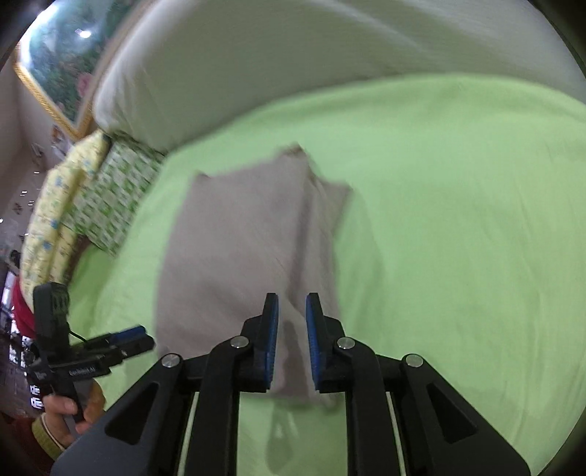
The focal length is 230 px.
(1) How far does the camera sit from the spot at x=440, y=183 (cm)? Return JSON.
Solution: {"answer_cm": 20.2}
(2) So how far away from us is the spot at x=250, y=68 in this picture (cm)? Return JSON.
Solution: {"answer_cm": 28.3}
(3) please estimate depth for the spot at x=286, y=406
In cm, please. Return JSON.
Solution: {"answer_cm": 17.2}
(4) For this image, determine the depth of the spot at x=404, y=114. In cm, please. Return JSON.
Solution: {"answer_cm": 25.0}
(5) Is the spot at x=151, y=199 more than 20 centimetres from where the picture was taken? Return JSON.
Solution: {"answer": true}
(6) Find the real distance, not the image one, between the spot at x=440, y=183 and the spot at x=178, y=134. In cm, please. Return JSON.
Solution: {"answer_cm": 53.1}
